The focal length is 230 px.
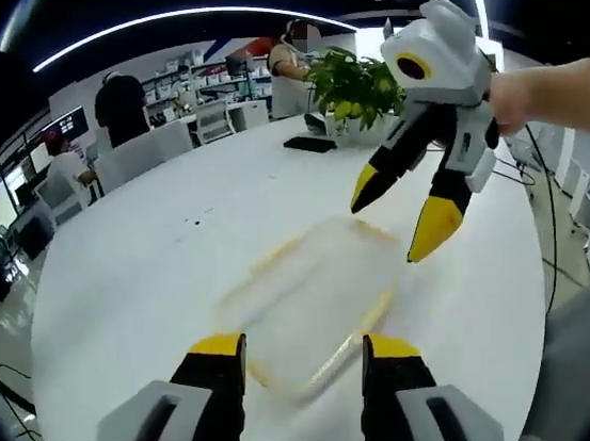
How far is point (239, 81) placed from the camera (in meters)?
4.054

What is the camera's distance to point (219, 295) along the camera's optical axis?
0.258 metres

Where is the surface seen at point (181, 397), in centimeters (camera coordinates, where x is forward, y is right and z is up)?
(4.3, -3.3, -5.0)

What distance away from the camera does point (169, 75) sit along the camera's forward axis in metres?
3.713

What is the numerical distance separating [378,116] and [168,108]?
516.9 centimetres

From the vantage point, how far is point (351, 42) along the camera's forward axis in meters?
4.127

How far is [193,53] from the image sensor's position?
3.974 meters

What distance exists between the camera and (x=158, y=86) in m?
3.702

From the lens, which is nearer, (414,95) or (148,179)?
(414,95)

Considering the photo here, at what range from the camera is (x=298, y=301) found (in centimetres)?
24.3

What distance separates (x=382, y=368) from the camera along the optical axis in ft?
0.222

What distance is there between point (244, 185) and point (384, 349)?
46.6 centimetres

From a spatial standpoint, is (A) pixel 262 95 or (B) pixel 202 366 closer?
(B) pixel 202 366

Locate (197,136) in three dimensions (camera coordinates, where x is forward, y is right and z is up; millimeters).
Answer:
(2612, -1268, 1098)

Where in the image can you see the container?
(311, 298)

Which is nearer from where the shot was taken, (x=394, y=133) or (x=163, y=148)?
(x=394, y=133)

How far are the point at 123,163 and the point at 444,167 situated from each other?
1.032m

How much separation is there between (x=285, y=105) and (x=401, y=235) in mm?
1419
